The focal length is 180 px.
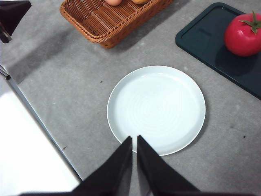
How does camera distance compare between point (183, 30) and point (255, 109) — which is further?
point (183, 30)

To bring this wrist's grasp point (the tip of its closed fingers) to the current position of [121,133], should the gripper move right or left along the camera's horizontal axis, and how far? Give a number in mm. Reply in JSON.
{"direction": "left", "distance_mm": 24}

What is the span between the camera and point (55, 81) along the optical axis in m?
0.445

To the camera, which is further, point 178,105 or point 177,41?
point 177,41

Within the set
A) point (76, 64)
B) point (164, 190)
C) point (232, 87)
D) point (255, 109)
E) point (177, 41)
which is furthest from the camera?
point (76, 64)

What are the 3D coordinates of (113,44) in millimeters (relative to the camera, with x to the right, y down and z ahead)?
(-49, -130, 453)

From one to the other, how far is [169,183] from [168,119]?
285mm

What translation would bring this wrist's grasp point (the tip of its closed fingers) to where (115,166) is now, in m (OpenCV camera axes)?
(-0.009, 0.001, -0.041)

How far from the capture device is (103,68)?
436 mm

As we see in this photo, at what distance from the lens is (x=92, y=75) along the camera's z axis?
432mm

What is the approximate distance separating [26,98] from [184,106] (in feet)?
1.197

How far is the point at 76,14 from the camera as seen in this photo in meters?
0.495

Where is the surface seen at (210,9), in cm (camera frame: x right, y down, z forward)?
(18.6, -21.1, 44.6)

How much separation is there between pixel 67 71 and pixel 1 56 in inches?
8.86

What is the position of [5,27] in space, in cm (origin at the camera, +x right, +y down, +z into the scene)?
(-27.1, -14.8, 38.6)

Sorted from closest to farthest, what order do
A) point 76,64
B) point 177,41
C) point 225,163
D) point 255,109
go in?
1. point 225,163
2. point 255,109
3. point 177,41
4. point 76,64

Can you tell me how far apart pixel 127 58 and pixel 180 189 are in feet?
1.279

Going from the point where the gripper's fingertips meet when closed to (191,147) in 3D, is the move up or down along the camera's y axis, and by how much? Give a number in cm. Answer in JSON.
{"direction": "down", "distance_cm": 5.8}

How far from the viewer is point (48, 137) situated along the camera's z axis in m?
0.384

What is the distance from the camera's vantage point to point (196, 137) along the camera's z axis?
0.328 meters

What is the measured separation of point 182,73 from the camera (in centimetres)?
37.2

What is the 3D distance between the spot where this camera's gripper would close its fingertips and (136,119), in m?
0.239

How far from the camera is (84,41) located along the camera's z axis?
48.6 cm

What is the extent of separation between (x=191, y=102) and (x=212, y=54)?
0.120m

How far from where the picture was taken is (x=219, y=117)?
0.337m

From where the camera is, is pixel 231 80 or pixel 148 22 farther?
pixel 148 22

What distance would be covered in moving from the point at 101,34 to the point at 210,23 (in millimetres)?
267
